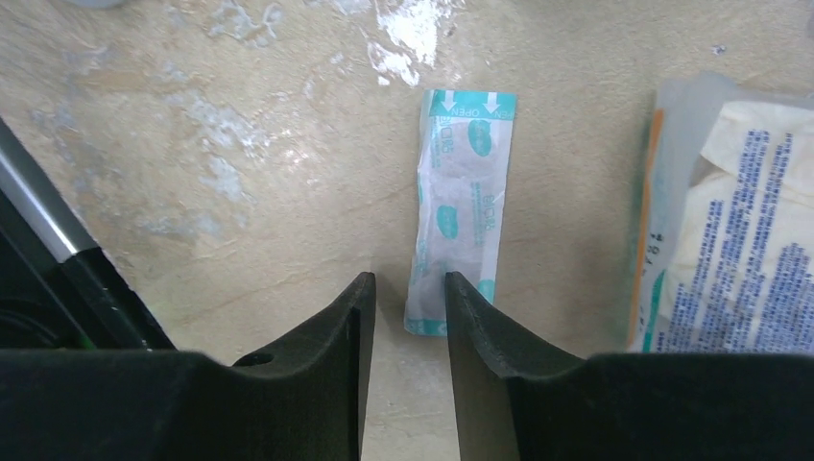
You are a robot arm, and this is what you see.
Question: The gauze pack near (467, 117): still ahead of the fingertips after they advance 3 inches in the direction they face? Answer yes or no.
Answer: No

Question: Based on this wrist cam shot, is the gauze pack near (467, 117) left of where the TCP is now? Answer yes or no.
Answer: No

